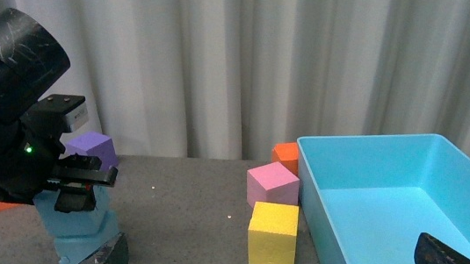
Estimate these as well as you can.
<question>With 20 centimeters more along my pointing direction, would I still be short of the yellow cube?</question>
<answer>Yes</answer>
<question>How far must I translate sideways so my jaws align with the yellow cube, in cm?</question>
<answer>right: 3.8</answer>
